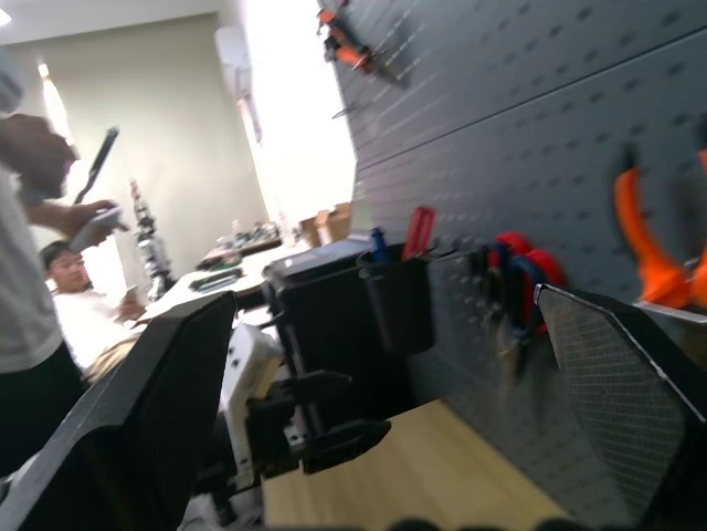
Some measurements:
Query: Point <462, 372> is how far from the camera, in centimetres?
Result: 58.8 centimetres.
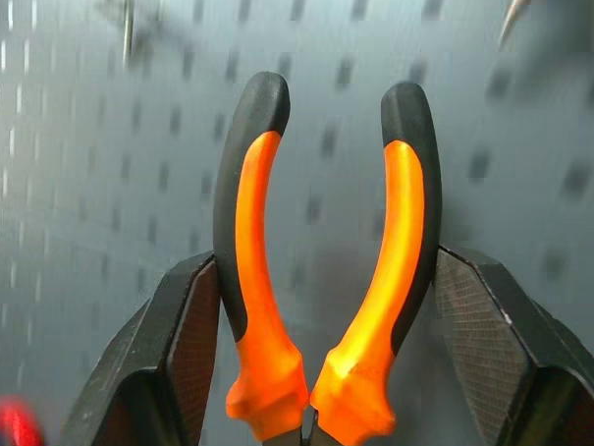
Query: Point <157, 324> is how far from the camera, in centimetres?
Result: 6.7 centimetres.
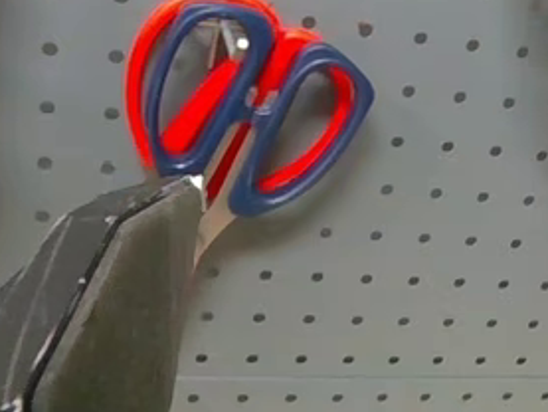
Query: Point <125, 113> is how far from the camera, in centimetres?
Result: 33.1 centimetres.
